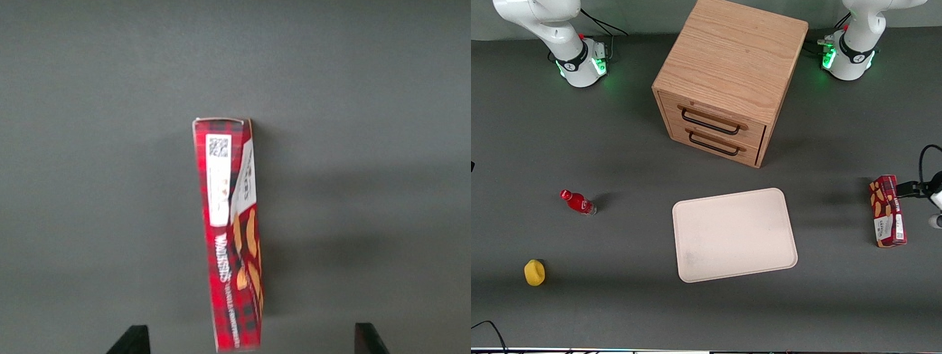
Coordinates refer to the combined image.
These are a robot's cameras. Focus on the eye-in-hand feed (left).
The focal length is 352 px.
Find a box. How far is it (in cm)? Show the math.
Pixel: (229, 237)
Edge pixels: (221, 118), (240, 348)
Apparent span = √((240 − 221)² + (348 − 118)²) = 231 px
Real span ≈ 20.8 cm
Distance = focal length × real span ÷ apparent span = 352 × 20.8 ÷ 231 = 31.7 cm
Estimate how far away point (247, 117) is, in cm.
37.0
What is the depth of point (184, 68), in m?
0.357
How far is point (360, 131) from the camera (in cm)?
37.4
